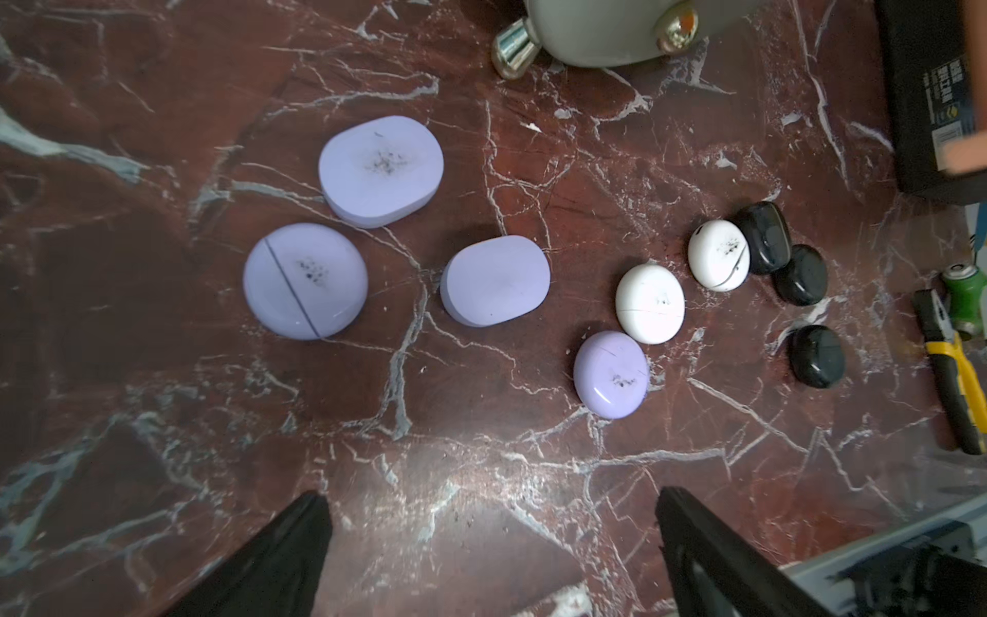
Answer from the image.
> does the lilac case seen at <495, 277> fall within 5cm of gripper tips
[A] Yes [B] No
[B]
